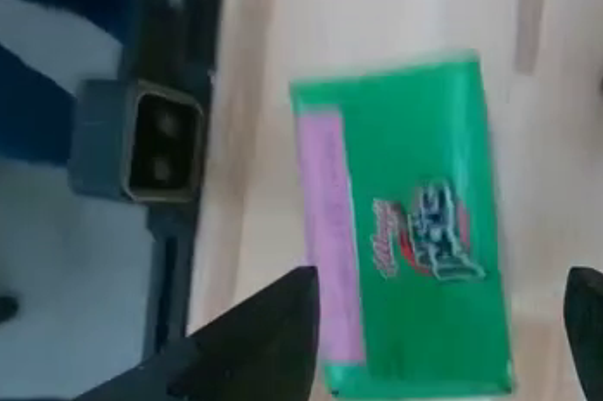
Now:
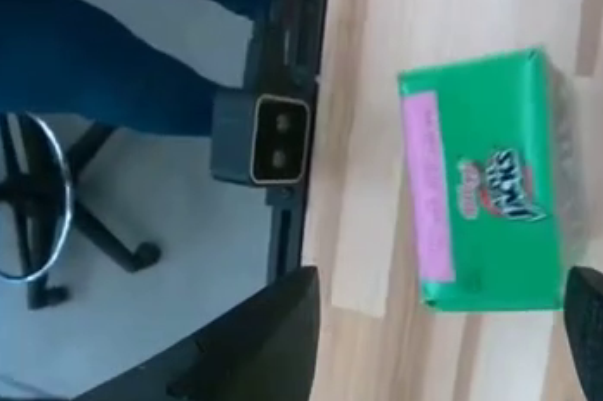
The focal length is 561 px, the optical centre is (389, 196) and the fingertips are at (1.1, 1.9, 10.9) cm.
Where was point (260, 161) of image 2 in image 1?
[137, 171]
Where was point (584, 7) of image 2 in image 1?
[521, 1]
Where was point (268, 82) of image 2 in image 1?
[150, 74]
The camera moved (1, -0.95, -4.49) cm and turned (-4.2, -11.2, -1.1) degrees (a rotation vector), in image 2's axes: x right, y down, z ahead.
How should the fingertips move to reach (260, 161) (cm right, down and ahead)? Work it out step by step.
Match in image 1: (137, 171)
Lens distortion: small
With the camera's turn undone = (137, 171) rotated by (4.2, 11.2, 1.1) degrees = (259, 129)
Disparity in y = 129 - 161 = -32 px
Pixels from centre = 129 - 196 = -67 px
Depth = (focal length · move down - pixels from centre · move ahead) / disparity = (561 · (-0.95) - (-67) · (-4.49)) / (-32) = (-532.95 - 300.83) / (-32) = -833.78 / (-32) = 26.1 cm
Right of the camera = (x - centre x) · depth / focal length = (260 - 389) · 26.1 / 561 = -6.0 cm
Down from the camera = (y - centre y) · depth / focal length = (161 - 196) · 26.1 / 561 = -1.6 cm
From the fingertips = (right, down, depth) - fingertips = (-6.0, -1.6, 26.1) - (1.1, 1.9, 10.9) = (-7.1, -3.5, 15.2) cm
Between the fingers? no
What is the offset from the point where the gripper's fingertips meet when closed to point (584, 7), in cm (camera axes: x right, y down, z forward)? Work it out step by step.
Match in image 1: (521, 1)
Lens distortion: small
With the camera's turn undone = (521, 1) rotated by (4.2, 11.2, 1.1) degrees = (655, -58)
Disparity in x = 655 - 584 = 71 px
Pixels from centre = 655 - 389 = 266 px
Depth = (focal length · move right - pixels from centre · move ahead) / disparity = (561 · 1 - 266 · (-4.49)) / 71 = (561 - (-1194.34)) / 71 = 1755.34 / 71 = 24.7 cm
Right of the camera = (x - centre x) · depth / focal length = (584 - 389) · 24.7 / 561 = 8.6 cm
Down from the camera = (y - centre y) · depth / focal length = (7 - 196) · 24.7 / 561 = -8.3 cm
From the fingertips = (right, down, depth) - fingertips = (8.6, -8.3, 24.7) - (1.1, 1.9, 10.9) = (7.5, -10.2, 13.8) cm
Between the fingers? no
